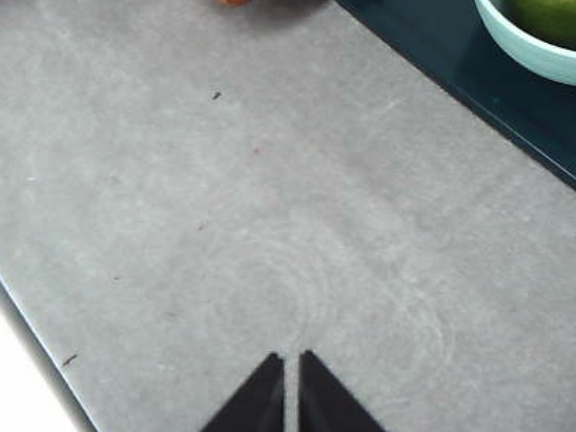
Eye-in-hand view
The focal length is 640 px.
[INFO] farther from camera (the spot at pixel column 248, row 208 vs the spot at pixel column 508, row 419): spot at pixel column 248, row 208
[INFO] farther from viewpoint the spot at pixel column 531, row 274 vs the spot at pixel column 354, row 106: spot at pixel column 354, row 106
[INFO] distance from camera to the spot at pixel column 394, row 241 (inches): 11.9
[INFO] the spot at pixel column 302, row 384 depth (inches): 4.2
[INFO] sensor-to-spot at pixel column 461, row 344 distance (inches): 11.1
